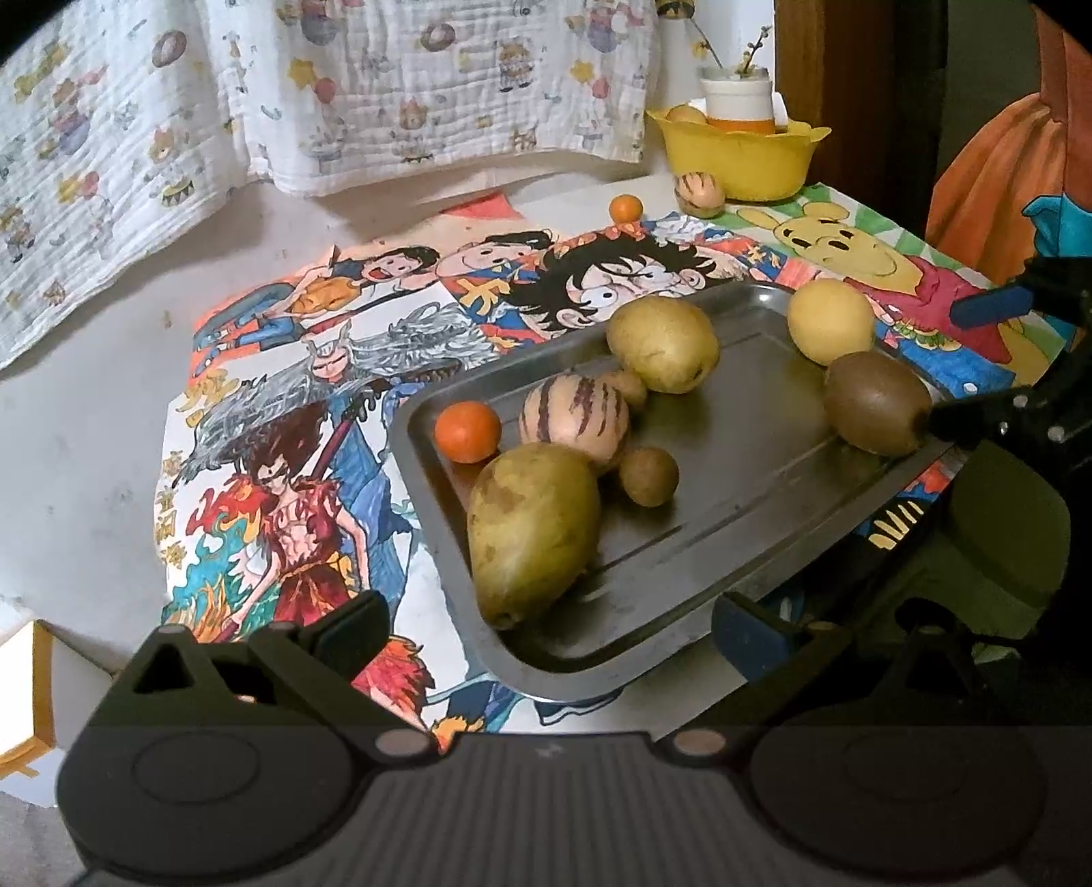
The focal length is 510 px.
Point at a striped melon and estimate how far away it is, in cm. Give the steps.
Position in the image: (574, 420)
Opposite edges: (526, 399), (627, 433)
Size in the image = √((627 − 526)² + (433 − 399)²) = 107 px
True size ≈ 4.9 cm
Distance = focal length × true size ÷ size in the image = 510 × 4.9 ÷ 107 = 23.4 cm
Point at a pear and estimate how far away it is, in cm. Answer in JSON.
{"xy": [663, 345], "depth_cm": 25.6}
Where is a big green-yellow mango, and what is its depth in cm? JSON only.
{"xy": [533, 526], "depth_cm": 17.6}
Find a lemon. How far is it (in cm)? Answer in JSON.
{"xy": [830, 321], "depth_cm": 26.0}
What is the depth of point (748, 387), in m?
0.287
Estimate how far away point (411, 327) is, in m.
0.367
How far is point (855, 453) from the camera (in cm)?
24.4
